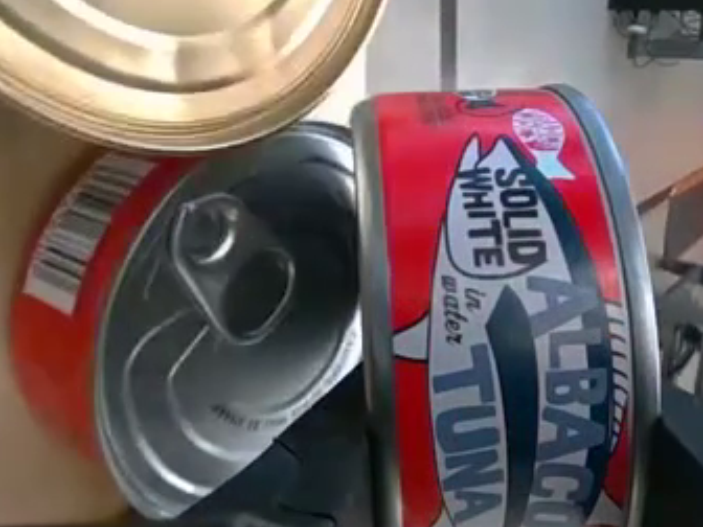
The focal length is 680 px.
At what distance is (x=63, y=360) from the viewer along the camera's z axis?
0.119m

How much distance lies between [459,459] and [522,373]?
12mm

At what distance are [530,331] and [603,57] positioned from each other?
8.864 feet

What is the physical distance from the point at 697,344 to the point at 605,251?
11.589 ft

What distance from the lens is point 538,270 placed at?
7.6 cm

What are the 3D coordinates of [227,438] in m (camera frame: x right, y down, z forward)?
(-0.021, 0.030, 0.121)

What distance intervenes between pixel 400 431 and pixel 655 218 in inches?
140.38

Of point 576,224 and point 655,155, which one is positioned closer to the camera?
point 576,224

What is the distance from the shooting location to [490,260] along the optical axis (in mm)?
77

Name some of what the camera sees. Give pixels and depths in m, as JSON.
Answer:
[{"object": "red-sided tin", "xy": [189, 344], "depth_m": 0.114}, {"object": "red tuna tin", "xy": [505, 344], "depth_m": 0.075}]

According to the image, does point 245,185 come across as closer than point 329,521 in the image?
No

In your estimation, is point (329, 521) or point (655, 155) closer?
point (329, 521)

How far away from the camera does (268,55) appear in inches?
4.44

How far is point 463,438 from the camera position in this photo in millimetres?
75

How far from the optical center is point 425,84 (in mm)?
1755

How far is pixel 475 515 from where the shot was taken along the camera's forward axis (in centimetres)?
7.7

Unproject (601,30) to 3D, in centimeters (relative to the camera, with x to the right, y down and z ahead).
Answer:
(92.6, -86.5, 241.6)

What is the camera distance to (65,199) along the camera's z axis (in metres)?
0.131
